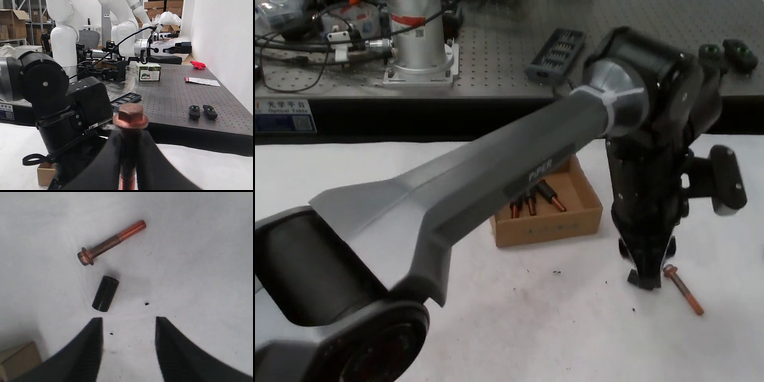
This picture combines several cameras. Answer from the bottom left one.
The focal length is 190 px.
If I'm looking through this camera, how far away is the loose bolt at (111, 244)? Answer in a sentence.
The camera is separated from the loose bolt at (111, 244) by 200mm.
Measure longest side of the black sleeve at (105, 293). Answer in a sentence.
The real-world length of the black sleeve at (105, 293) comes to approximately 37mm.
Planning a pinch grasp on the black sleeve at (105, 293): how wide is it? Answer in a sentence.
The physical width of the black sleeve at (105, 293) comes out to 18mm.
How far apart, point to point, are the loose bolt at (111, 244) and the black sleeve at (105, 293)? Answer in a sentence.
The loose bolt at (111, 244) and the black sleeve at (105, 293) sit about 52mm from each other.
